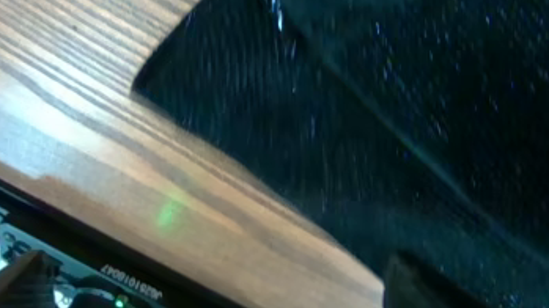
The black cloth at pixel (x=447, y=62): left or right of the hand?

Right!

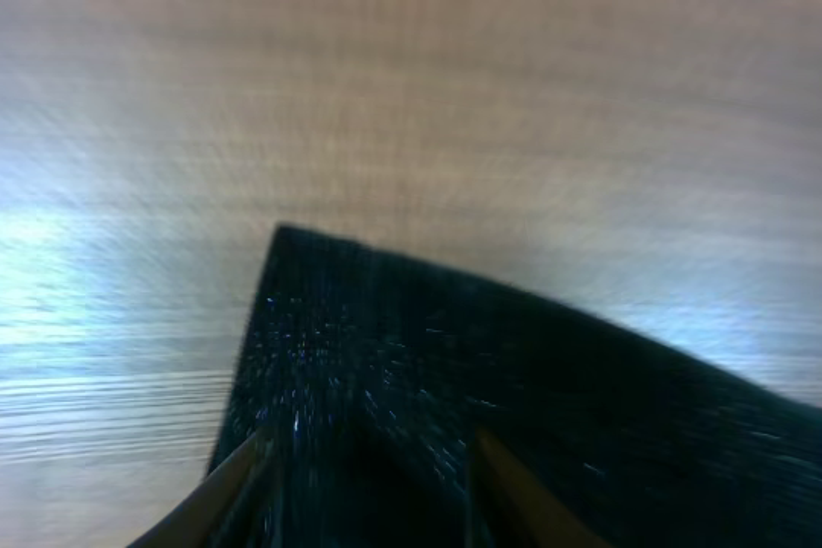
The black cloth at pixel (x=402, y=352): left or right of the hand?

Right!

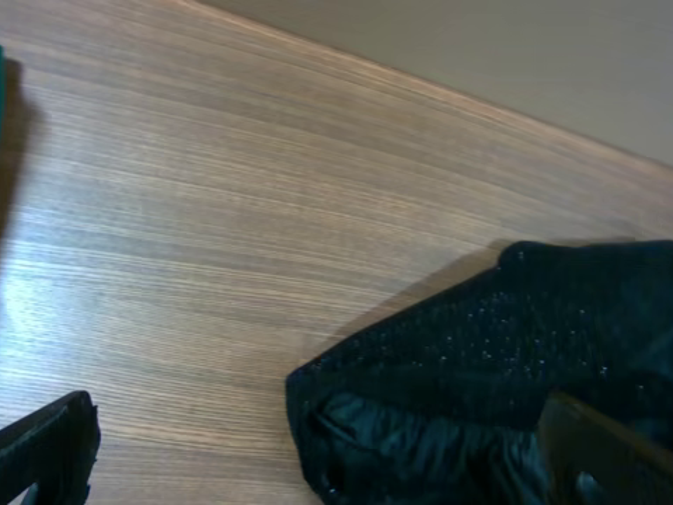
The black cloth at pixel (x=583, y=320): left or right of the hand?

Right!

